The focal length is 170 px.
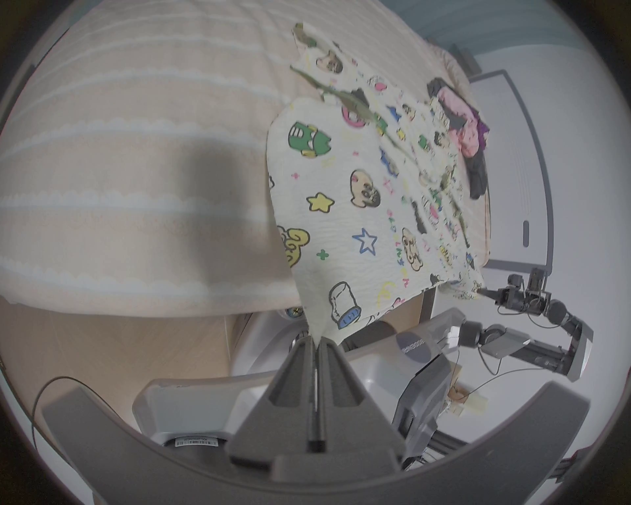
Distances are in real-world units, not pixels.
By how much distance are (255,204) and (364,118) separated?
0.190 metres

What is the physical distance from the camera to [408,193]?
254mm

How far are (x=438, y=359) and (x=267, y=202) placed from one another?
37.0cm

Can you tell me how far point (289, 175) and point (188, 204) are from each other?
0.094 m

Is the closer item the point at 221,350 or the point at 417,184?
the point at 417,184

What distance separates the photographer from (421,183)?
0.295 m

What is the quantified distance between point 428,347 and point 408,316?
3.508 feet

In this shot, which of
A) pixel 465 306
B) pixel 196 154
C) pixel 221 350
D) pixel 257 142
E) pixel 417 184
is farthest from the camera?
pixel 465 306

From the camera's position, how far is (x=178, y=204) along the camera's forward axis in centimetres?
12.2

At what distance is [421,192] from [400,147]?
0.097 m

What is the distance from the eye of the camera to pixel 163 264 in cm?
12.0

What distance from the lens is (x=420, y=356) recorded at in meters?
0.239

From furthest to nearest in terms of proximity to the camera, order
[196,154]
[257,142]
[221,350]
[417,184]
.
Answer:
[221,350] → [417,184] → [257,142] → [196,154]

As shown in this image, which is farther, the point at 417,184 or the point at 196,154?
the point at 417,184

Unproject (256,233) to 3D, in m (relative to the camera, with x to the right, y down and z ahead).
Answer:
(-0.056, -0.019, 0.159)

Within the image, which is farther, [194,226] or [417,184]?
[417,184]

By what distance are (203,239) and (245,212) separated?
4.5 cm

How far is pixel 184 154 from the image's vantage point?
0.120 metres

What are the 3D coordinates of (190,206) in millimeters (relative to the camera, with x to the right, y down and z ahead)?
(-109, -40, 128)

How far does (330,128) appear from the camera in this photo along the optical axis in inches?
6.36

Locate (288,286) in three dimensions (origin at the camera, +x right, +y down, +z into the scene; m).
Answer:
(-0.029, 0.037, 0.183)

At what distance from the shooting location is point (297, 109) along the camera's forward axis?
0.504 ft

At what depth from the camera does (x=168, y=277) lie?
0.124 metres
